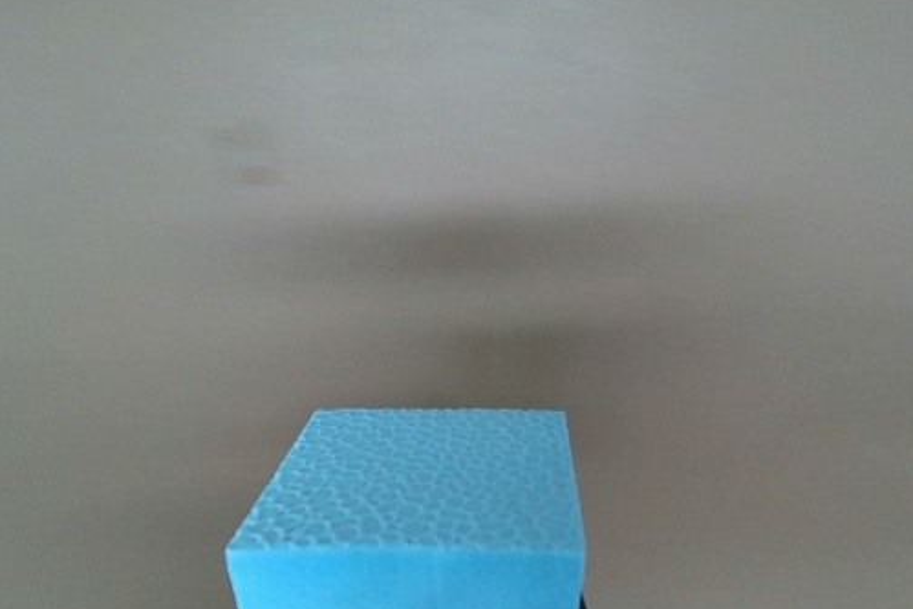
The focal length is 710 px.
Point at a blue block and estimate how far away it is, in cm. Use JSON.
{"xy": [407, 556], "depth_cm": 12.1}
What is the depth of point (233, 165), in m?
0.336
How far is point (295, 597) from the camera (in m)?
0.124
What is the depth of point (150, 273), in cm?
35.1
